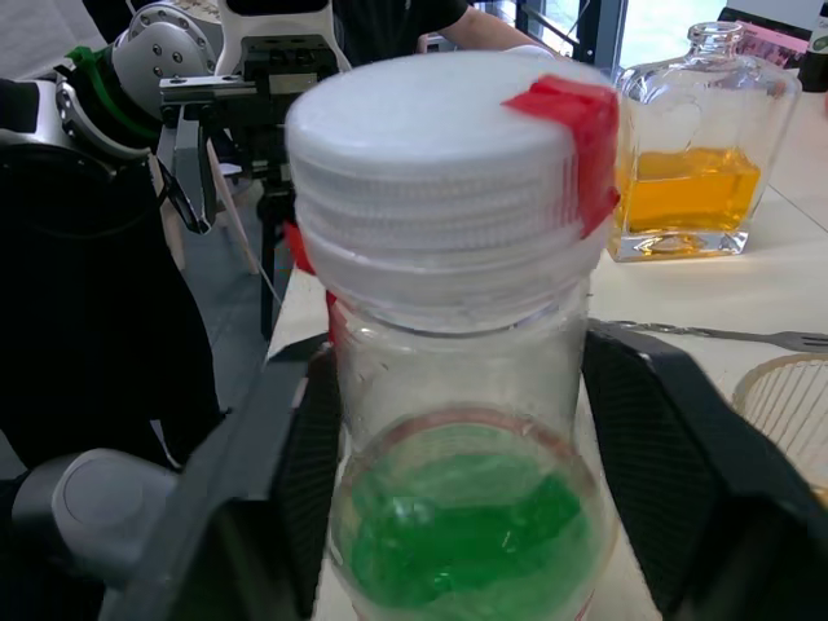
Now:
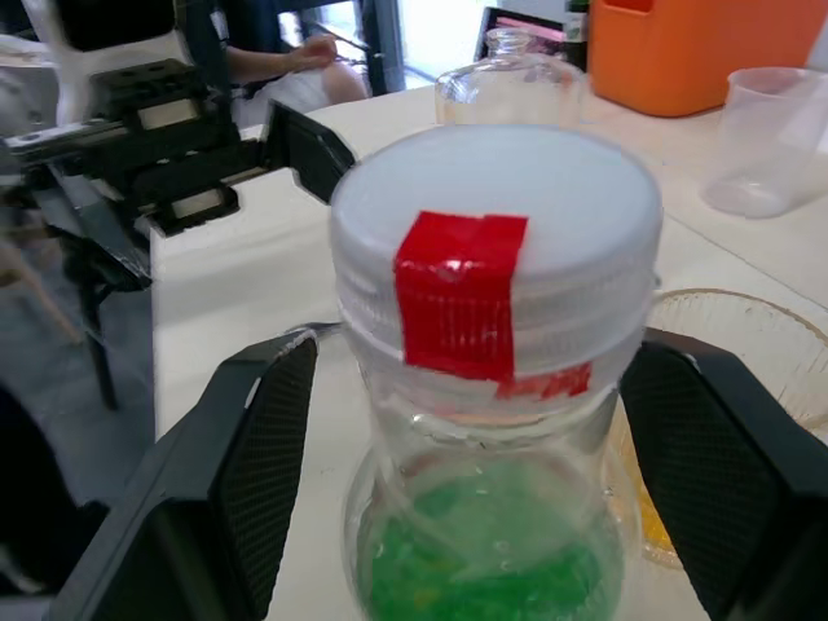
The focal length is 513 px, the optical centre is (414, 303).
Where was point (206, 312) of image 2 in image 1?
hidden
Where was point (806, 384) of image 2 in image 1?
out of view
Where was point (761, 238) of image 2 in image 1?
out of view
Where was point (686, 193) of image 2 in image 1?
out of view
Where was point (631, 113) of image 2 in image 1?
out of view
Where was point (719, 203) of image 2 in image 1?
out of view
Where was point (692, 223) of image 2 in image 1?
out of view
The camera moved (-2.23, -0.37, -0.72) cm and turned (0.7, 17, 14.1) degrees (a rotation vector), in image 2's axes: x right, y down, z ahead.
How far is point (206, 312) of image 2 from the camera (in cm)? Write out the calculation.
Same point in image 1: hidden, so can't triangulate
Estimated depth: about 35.0 cm
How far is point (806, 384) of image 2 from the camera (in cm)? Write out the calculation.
Same point in image 1: out of view, so can't triangulate
Estimated depth: about 17.0 cm
